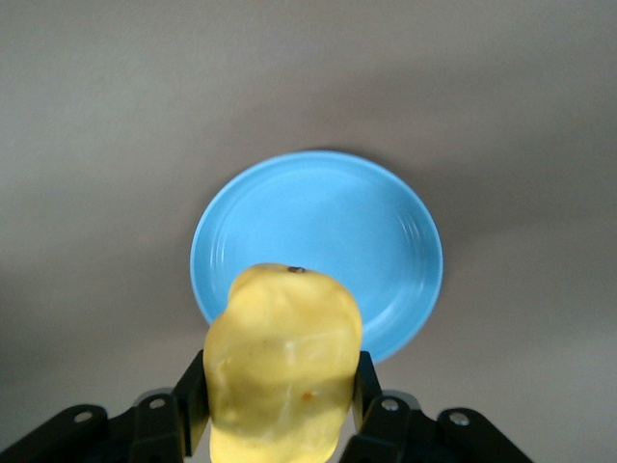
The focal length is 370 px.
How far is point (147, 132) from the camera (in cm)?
28.0
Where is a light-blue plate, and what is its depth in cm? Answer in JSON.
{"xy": [329, 212], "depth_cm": 29.3}
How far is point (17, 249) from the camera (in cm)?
31.7
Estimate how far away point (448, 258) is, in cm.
31.4
